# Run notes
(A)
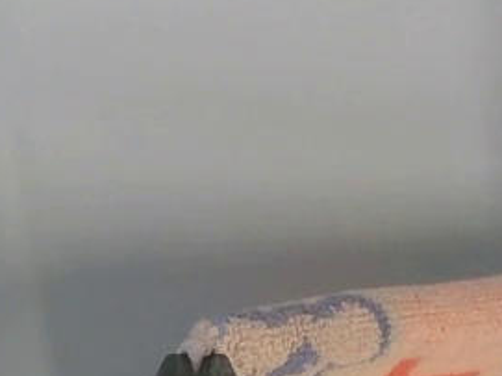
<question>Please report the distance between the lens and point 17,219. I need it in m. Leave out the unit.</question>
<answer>0.188</answer>
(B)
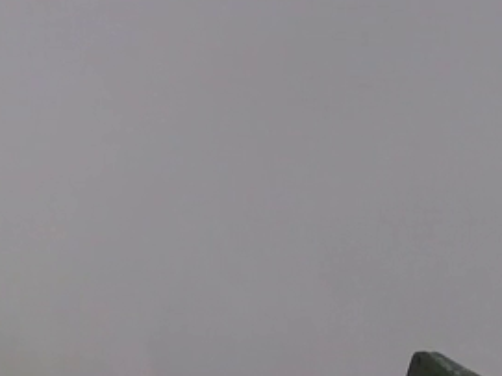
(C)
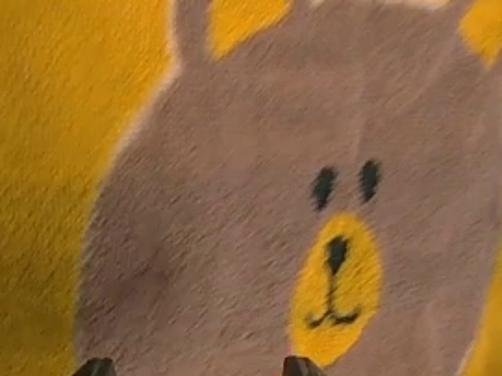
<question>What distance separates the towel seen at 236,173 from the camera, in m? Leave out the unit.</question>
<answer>0.171</answer>
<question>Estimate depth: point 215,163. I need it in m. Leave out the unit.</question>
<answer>0.167</answer>
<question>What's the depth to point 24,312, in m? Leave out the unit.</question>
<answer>0.143</answer>
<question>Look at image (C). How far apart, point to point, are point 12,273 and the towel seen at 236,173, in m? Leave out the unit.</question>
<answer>0.057</answer>
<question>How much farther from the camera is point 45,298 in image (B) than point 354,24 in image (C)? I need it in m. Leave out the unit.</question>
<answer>0.054</answer>
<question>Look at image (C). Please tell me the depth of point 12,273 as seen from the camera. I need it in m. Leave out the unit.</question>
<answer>0.139</answer>
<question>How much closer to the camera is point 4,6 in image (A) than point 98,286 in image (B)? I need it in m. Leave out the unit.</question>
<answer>0.040</answer>
